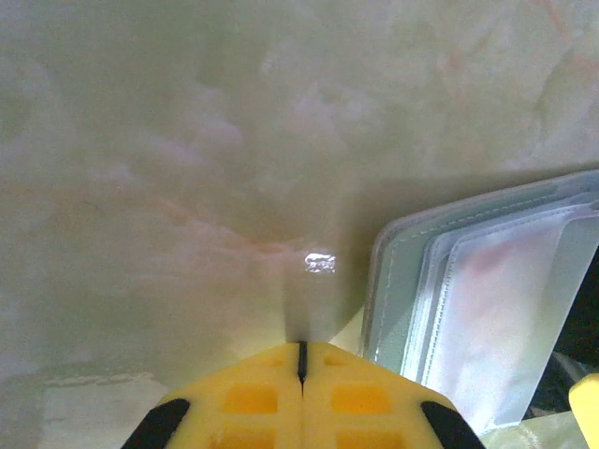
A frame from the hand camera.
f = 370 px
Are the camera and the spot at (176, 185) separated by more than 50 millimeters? Yes
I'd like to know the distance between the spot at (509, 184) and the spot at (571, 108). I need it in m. Roughly 0.024 meters
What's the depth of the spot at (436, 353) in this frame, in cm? Roughly 10.1 centimeters
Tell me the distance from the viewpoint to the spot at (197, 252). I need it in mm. Roughly 70 millimeters
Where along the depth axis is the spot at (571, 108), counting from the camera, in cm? Roughly 9.3 centimeters
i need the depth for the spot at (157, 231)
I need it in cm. Roughly 6.5 centimeters
